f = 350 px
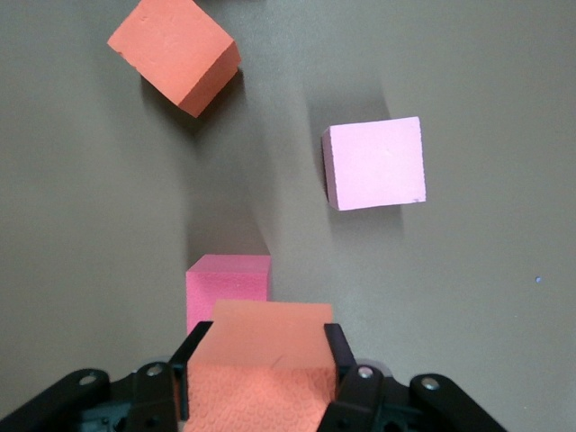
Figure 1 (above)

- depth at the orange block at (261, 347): 135 mm.
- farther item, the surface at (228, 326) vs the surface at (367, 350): The surface at (367, 350).
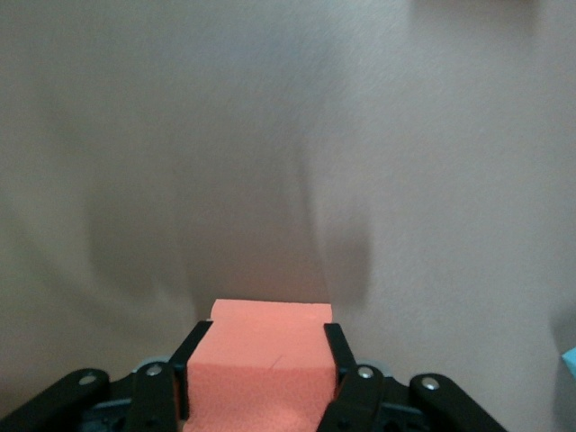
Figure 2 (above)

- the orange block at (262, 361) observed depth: 123 mm.
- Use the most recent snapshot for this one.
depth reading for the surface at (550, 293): 175 mm.
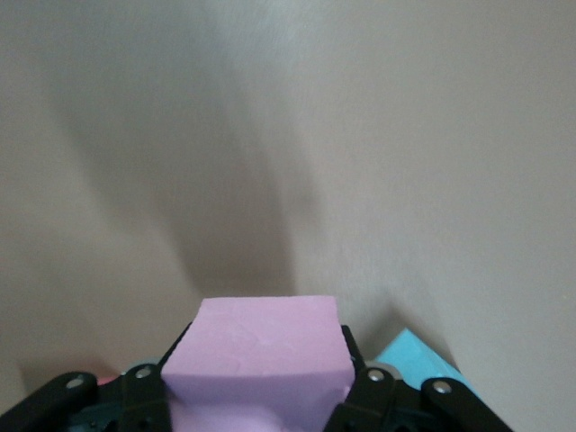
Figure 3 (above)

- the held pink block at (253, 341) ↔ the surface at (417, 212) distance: 159 mm.
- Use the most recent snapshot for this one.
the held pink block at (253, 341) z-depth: 127 mm.
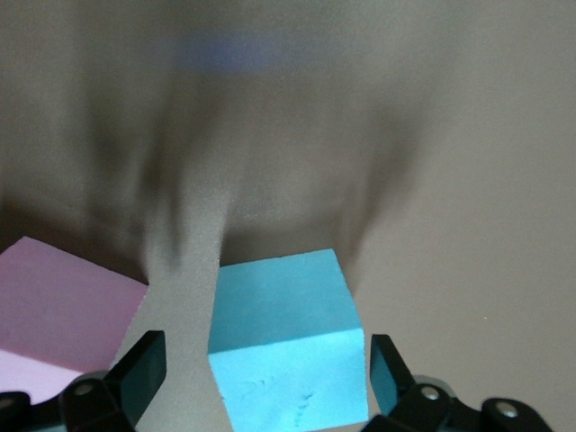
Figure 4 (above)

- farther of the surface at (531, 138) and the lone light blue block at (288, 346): The surface at (531, 138).
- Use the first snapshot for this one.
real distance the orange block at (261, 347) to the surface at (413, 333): 234 mm.
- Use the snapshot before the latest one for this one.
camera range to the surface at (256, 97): 229 mm.
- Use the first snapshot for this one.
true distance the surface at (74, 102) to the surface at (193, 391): 274 mm.
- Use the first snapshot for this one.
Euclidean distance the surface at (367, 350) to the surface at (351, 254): 94 mm.
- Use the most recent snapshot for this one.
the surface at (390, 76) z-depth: 148 mm.
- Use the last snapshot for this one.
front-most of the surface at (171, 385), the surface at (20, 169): The surface at (20, 169).
